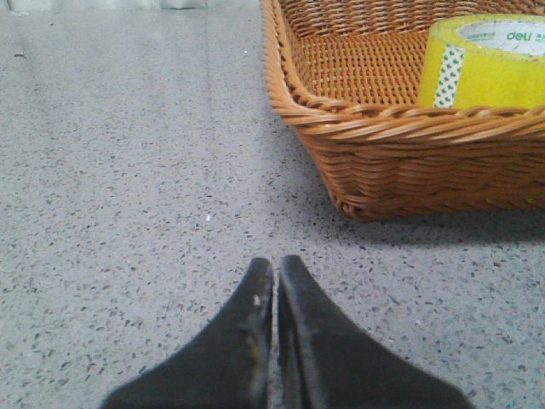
What is the distance between the camera and point <269, 124>? ~0.296 metres.
Point to the brown basket, then give the depth in m. <409, 145>, 0.152 metres
